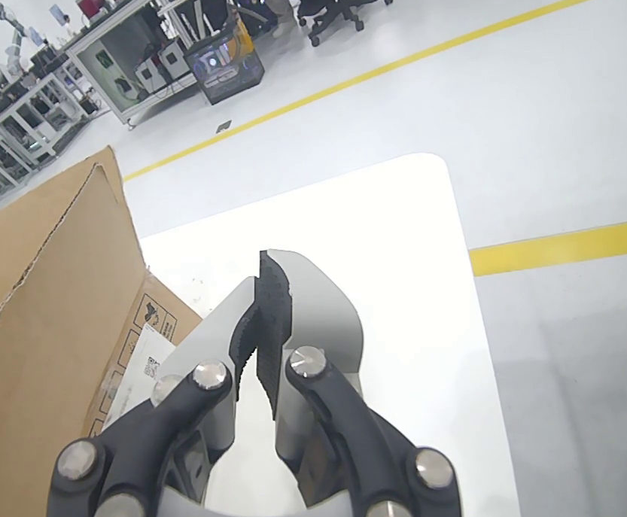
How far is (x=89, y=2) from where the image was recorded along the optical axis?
9.354 ft

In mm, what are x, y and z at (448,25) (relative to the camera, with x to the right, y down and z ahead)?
(711, -1229, 2002)

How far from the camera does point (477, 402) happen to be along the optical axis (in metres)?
0.29

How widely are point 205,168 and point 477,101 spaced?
1.47m

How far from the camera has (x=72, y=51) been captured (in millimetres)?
2862

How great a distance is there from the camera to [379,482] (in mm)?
62

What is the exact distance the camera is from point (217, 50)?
244.3 centimetres

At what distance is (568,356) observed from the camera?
0.85 meters

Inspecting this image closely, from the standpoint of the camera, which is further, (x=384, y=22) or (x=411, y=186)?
(x=384, y=22)

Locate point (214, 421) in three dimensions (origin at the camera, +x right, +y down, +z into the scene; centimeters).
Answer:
(-2.3, 3.7, 7.9)

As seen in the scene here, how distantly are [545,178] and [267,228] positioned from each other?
1027 mm

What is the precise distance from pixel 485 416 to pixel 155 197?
2.31 meters

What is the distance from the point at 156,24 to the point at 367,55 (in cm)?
192.8

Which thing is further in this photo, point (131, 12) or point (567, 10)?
point (131, 12)

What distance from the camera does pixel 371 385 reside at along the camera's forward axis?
1.098 ft

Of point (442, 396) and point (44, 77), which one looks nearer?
point (442, 396)

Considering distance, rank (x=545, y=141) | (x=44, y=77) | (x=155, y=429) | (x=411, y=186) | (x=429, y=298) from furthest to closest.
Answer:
1. (x=44, y=77)
2. (x=545, y=141)
3. (x=411, y=186)
4. (x=429, y=298)
5. (x=155, y=429)

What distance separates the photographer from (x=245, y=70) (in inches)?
99.34

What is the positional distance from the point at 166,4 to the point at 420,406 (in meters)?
3.22

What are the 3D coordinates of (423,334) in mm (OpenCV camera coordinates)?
(101, 71, 348)

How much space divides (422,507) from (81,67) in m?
3.96

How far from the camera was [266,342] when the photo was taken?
0.365 ft

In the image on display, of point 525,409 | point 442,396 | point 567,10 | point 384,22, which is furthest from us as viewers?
point 384,22
